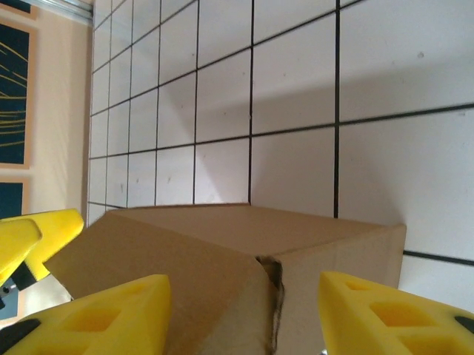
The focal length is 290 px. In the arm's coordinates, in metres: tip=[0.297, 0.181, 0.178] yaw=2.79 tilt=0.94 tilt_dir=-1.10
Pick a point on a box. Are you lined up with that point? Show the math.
Box: pixel (244, 264)
Where the gripper would land, going straight down: (274, 280)
Offset right in the image ≈ -0.007 m
Offset up in the image ≈ 0.006 m
Image right, in the arm's axes = (cos(yaw), sin(yaw)) = (cos(2.79), sin(2.79)) = (-0.939, 0.344)
Image up, in the arm's axes = (-sin(yaw), cos(yaw)) = (-0.344, -0.939)
Move = offset right · image right + offset up · image up = -0.007 · (-0.939, 0.344) + 0.006 · (-0.344, -0.939) = (0.005, -0.008) m
New position = tip + move = (0.297, 0.181) + (0.005, -0.008) = (0.302, 0.173) m
Length of the move = √(0.005² + (-0.008)²) = 0.009 m
Lined up (within 0.02 m)? 0.009 < 0.02, so yes
